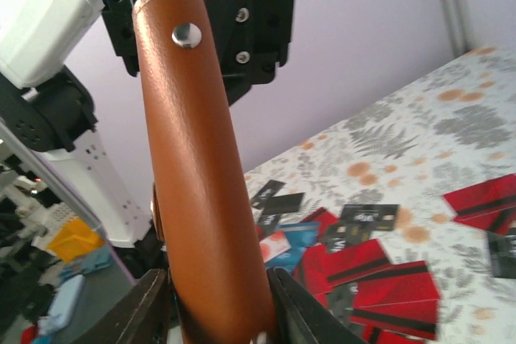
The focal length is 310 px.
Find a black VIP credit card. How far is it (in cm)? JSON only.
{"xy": [375, 216], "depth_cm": 46.5}
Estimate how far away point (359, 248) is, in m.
0.434
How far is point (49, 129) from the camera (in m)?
0.364
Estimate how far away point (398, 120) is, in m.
0.620
